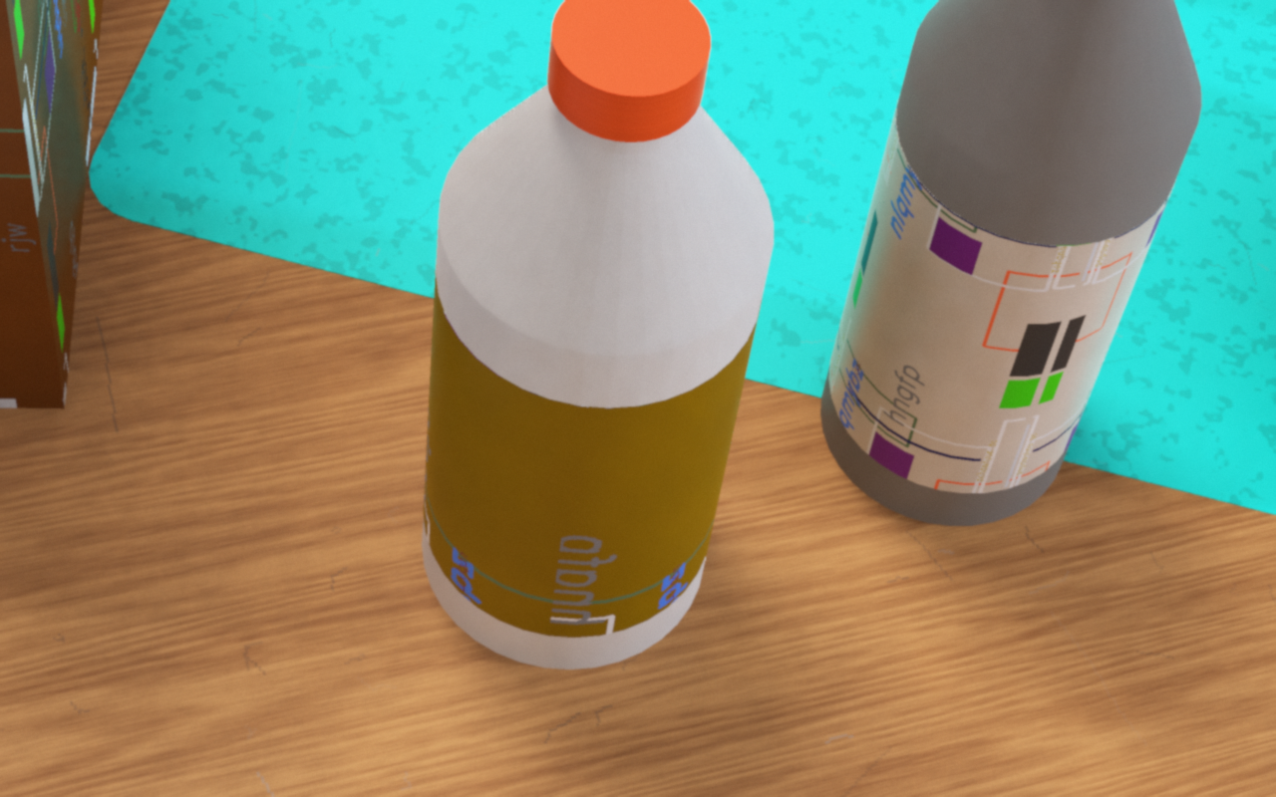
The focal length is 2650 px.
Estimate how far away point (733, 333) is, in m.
0.536
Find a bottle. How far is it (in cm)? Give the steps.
Position in the image: (590, 344)
Opposite edges: (433, 322), (752, 342)
Span in the image = √((752 − 433)² + (342 − 322)²) = 320 px
Actual span ≈ 6.7 cm
Depth = focal length × actual span ÷ span in the image = 2650 × 6.7 ÷ 320 = 55.5 cm
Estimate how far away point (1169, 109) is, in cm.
55.1
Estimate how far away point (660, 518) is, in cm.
57.8
